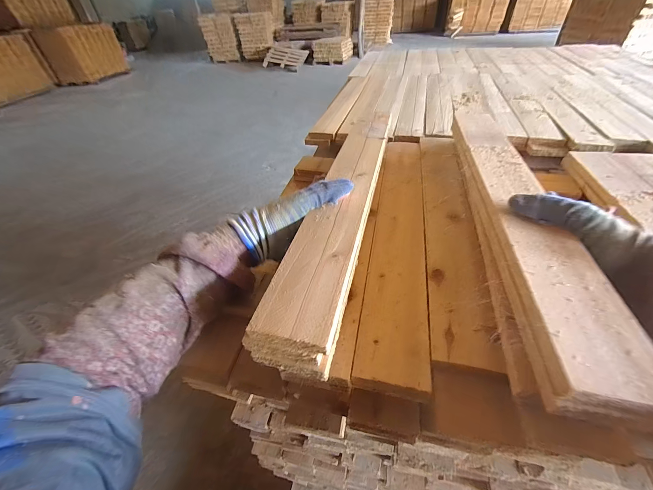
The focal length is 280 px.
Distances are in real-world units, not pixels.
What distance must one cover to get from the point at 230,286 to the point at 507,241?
27.5 centimetres

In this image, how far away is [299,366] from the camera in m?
0.214

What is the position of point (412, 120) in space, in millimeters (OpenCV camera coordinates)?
(205, -297, 676)

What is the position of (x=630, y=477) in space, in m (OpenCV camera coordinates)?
(0.324, 0.248, 0.303)

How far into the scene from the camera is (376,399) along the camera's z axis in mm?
264

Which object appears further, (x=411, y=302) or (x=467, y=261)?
(x=467, y=261)

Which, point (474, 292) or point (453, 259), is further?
point (453, 259)

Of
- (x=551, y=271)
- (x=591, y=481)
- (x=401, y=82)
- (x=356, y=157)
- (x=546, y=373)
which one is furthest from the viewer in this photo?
(x=401, y=82)

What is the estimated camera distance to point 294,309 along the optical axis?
21.7 centimetres

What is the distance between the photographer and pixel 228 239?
289mm

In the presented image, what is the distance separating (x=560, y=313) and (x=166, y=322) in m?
0.311

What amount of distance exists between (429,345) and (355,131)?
14.92 inches

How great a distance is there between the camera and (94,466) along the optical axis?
18.7 cm

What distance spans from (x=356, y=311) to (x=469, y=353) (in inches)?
4.02

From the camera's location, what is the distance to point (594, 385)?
16.3 centimetres

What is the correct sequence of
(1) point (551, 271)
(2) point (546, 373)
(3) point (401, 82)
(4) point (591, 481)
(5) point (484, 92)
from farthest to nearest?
1. (3) point (401, 82)
2. (5) point (484, 92)
3. (4) point (591, 481)
4. (1) point (551, 271)
5. (2) point (546, 373)

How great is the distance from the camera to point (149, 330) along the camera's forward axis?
0.797 ft

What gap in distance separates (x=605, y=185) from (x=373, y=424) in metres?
0.477

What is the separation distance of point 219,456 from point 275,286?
1990 mm

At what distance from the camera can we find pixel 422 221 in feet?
1.247

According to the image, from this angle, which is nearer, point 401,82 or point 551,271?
point 551,271

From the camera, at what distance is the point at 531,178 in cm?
34.1

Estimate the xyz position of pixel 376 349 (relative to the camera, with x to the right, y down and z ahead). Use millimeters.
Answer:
(44, 91, 247)
